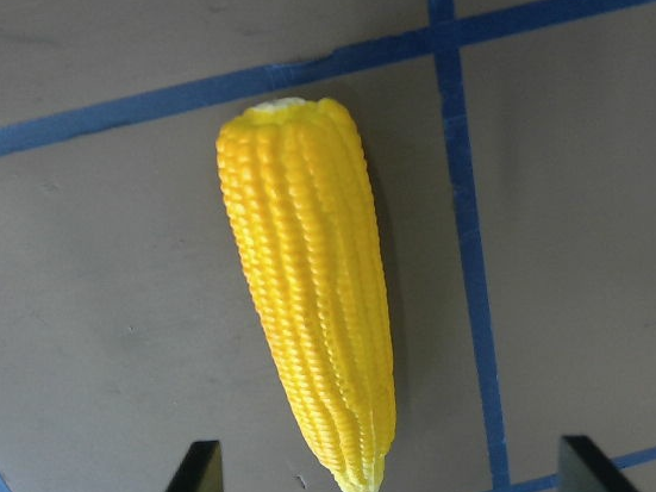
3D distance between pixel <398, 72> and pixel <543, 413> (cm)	19
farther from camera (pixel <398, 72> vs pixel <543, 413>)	pixel <543, 413>
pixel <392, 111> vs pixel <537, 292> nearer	pixel <392, 111>
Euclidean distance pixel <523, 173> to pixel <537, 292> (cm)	6
